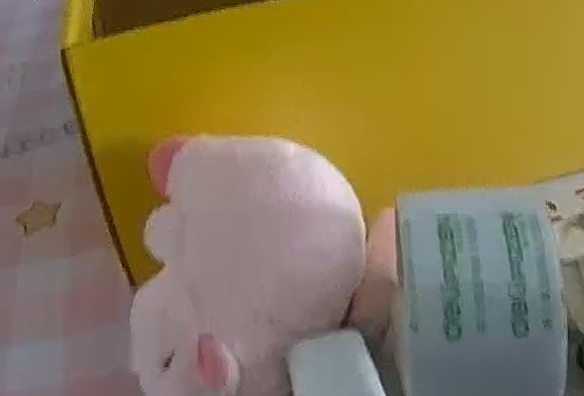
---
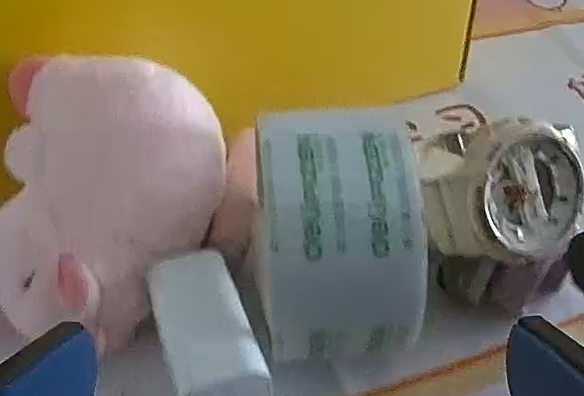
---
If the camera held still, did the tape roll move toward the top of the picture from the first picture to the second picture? Yes
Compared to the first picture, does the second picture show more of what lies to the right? Yes
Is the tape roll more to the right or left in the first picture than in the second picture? Right
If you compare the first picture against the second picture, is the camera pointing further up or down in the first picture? Up
